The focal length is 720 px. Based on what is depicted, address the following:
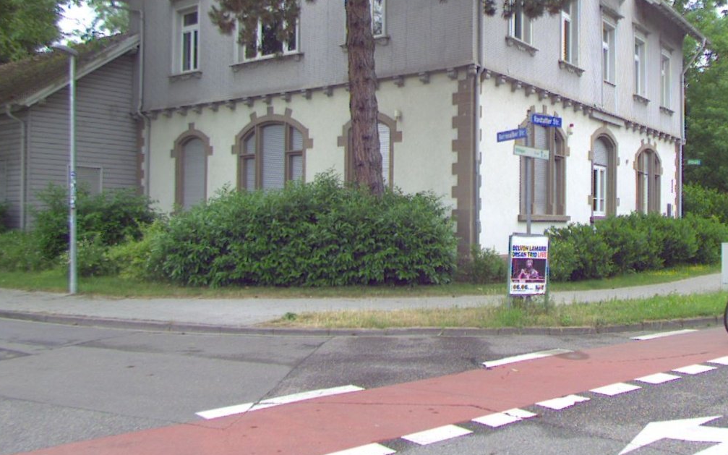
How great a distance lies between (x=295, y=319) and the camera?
10508 mm

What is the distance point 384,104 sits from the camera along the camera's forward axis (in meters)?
17.7

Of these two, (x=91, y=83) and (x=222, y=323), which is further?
(x=91, y=83)

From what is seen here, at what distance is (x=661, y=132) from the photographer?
2638cm

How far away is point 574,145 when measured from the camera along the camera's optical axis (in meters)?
20.5

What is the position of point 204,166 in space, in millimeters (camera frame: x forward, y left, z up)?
(22234, 4812, 1785)

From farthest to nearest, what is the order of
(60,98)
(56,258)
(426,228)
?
(60,98) > (56,258) > (426,228)

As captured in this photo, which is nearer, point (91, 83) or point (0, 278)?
point (0, 278)

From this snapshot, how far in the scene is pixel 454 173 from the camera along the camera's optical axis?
16.4 meters

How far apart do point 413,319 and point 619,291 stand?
19.5 feet

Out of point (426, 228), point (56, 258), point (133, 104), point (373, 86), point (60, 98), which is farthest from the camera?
point (133, 104)

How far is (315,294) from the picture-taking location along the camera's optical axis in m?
13.1

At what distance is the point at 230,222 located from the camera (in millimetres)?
13837

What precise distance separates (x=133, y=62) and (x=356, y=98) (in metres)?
12.6

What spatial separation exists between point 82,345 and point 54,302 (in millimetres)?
4038

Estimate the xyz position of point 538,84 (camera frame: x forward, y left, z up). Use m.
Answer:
(18.22, -4.53, 3.57)

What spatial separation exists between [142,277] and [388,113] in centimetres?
677

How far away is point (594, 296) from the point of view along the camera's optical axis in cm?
1325

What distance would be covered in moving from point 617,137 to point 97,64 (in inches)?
658

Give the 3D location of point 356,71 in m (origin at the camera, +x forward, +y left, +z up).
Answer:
(14.48, 0.12, 3.02)

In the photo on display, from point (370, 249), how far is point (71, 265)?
18.6 ft

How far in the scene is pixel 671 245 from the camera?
19596 millimetres

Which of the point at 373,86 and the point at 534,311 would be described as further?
the point at 373,86
